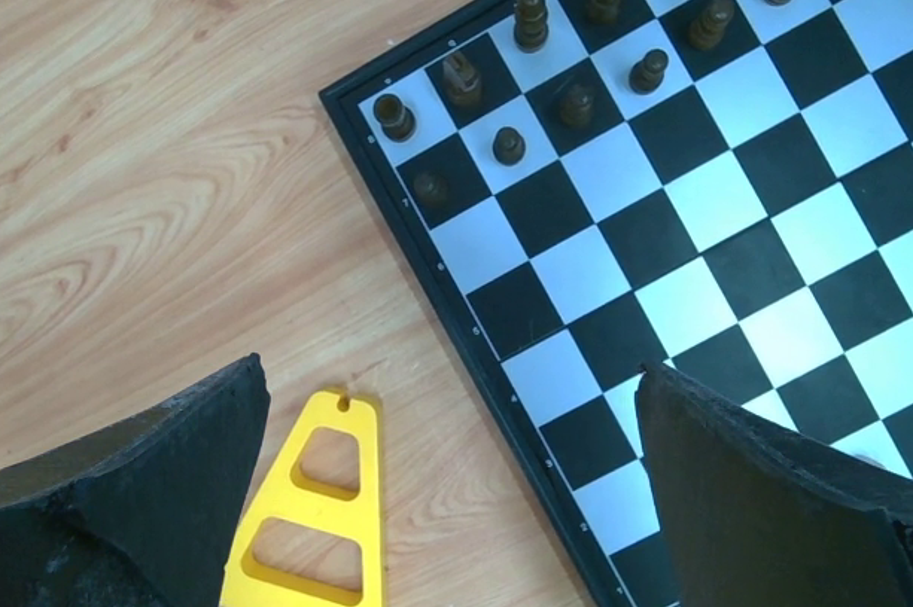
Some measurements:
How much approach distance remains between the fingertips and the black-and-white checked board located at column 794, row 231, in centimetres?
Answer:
13.1
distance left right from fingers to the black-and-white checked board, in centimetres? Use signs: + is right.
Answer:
15.7
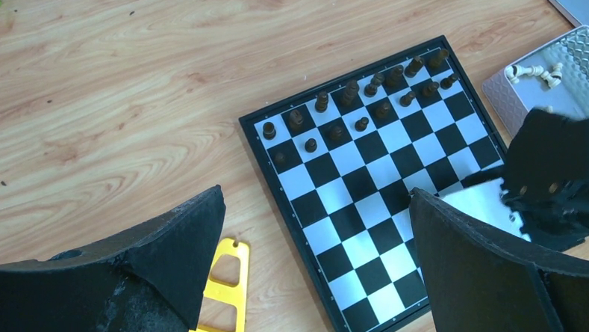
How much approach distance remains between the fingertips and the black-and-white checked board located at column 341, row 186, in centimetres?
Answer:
14.6
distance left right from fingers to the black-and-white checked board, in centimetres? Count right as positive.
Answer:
2.8
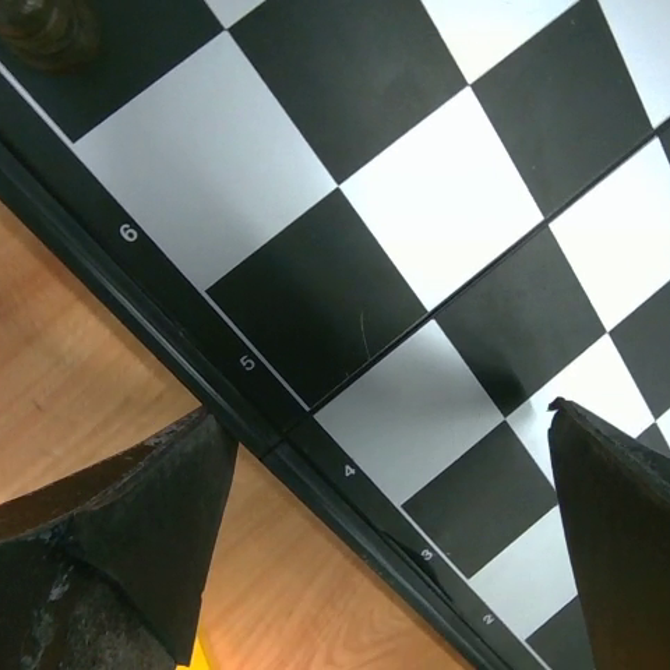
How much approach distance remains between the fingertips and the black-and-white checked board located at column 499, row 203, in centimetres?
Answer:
4.7
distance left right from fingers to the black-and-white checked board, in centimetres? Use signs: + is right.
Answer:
2.7
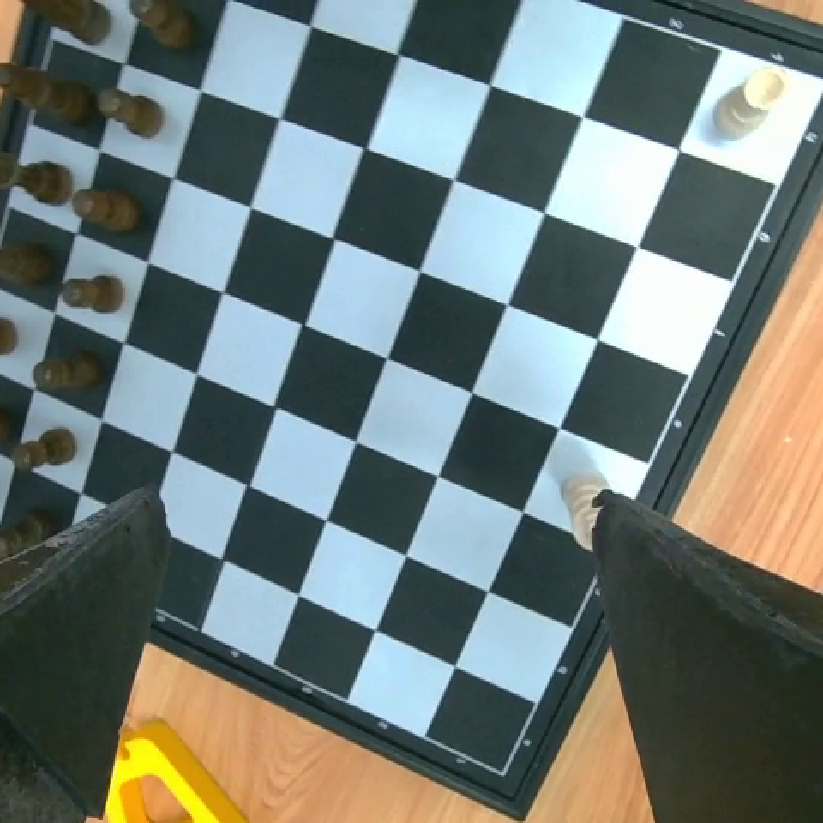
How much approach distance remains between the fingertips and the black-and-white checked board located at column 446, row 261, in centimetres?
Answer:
14.2
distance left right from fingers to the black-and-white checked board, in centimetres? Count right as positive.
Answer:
2.3
